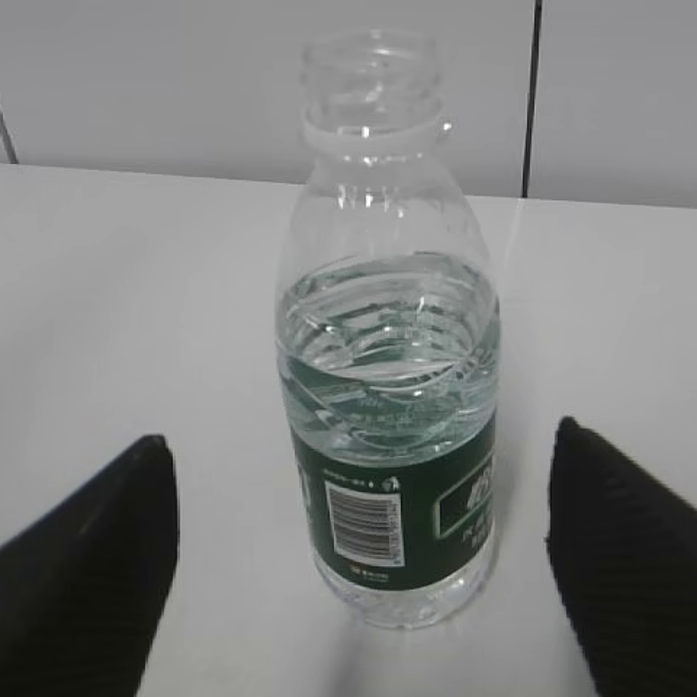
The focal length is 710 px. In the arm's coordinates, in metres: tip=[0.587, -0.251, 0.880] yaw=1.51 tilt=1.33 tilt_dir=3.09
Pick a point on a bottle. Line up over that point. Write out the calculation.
Bottle: pixel (386, 436)
Spot straight below the gripper: below the image
Offset right in the image: about 0.004 m
Offset up in the image: about 0.043 m
Image right, in the arm's axes = (cos(yaw), sin(yaw)) = (cos(1.51), sin(1.51)) = (0.061, 0.998)
Image up, in the arm's axes = (-sin(yaw), cos(yaw)) = (-0.998, 0.061)
Move = offset right * image right + offset up * image up = 0.004 * (0.061, 0.998) + 0.043 * (-0.998, 0.061) = (-0.043, 0.007) m
Goal = tip + move = (0.587, -0.251) + (-0.043, 0.007) = (0.544, -0.244) m
Length of the move = sqrt((-0.043)^2 + 0.007^2) = 0.044 m
Lined up before moving (within 0.02 m)? 0.044 >= 0.02, so no
